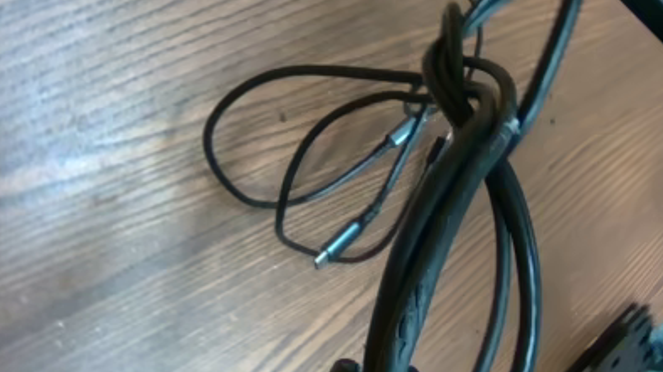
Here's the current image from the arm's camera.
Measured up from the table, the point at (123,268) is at 0 mm.
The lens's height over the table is 345 mm.
